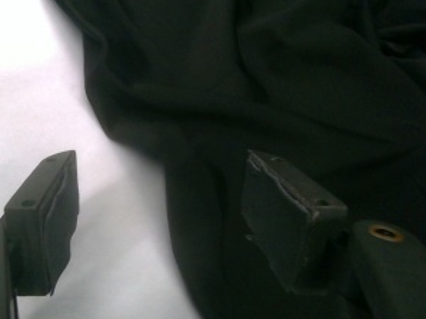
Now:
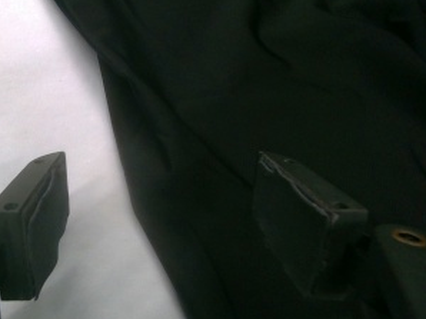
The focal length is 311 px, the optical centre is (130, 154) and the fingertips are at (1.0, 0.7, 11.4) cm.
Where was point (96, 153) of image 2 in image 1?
[84, 158]
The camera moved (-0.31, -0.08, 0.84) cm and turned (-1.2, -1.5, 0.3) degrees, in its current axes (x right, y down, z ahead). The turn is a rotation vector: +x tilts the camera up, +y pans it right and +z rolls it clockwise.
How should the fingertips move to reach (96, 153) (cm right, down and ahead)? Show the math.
In image 1: (84, 158)
Lens distortion: small
Without the rotation = (84, 158) rotated by (1.2, 1.5, -0.3) degrees = (92, 152)
Parallax in x = 92 - 96 = -4 px, too small to triangulate
Depth by eye ≈ 13.2 cm
Right of the camera = (x - centre x) * depth / focal length = (96 - 130) * 13.2 / 311 = -1.4 cm
Down from the camera = (y - centre y) * depth / focal length = (153 - 154) * 13.2 / 311 = 0.0 cm
From the fingertips = (right, down, depth) - fingertips = (-1.4, 0.0, 13.2) - (1.0, 0.7, 11.4) = (-2.4, -0.7, 1.8) cm
If I closed now, would that point be between the fingertips? no
